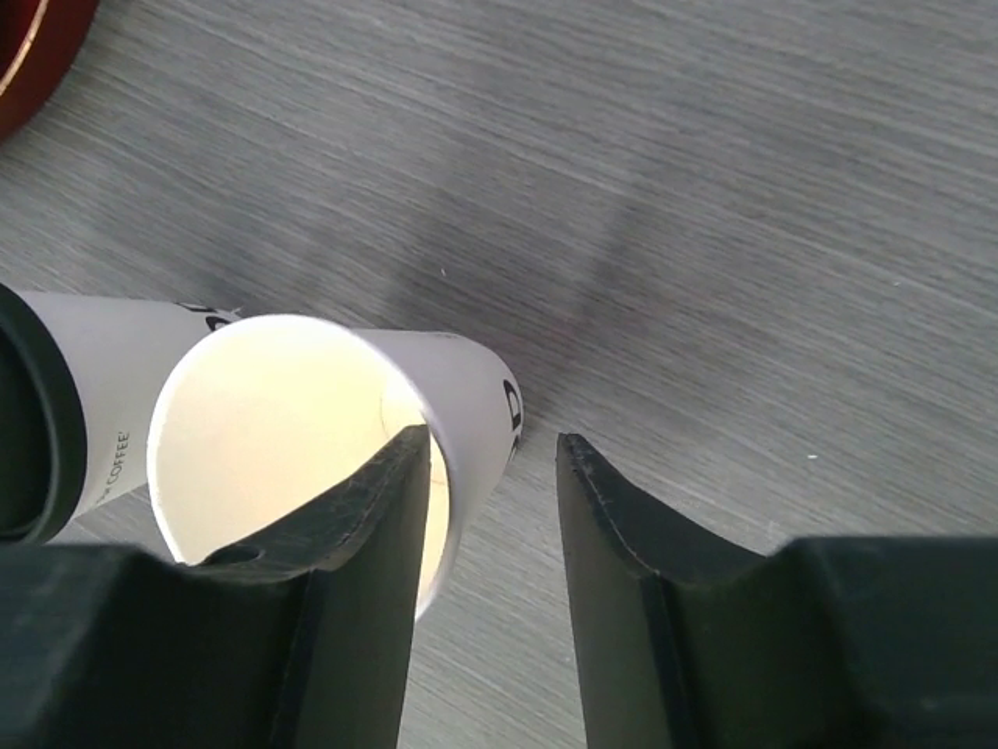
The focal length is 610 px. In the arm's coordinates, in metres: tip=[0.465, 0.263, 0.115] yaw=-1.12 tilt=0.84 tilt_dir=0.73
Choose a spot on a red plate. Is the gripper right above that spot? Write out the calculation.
Red plate: at (42, 31)
Going straight down, the gripper lands at: (565, 401)
Gap right in the picture ≈ -0.226 m
Gap up in the picture ≈ 0.155 m
Picture right, in the arm's axes = (cos(yaw), sin(yaw)) = (cos(-1.12), sin(-1.12)) = (0.436, -0.900)
Picture up, in the arm's axes = (-sin(yaw), cos(yaw)) = (0.900, 0.436)
Move = gap right * picture right + gap up * picture up = -0.226 * (0.436, -0.900) + 0.155 * (0.900, 0.436) = (0.041, 0.271) m
New position = tip + move = (0.465, 0.263) + (0.041, 0.271) = (0.506, 0.534) m
Length of the move = sqrt(0.041^2 + 0.271^2) = 0.274 m
Lined up (within 0.02 m)? 0.274 >= 0.02, so no
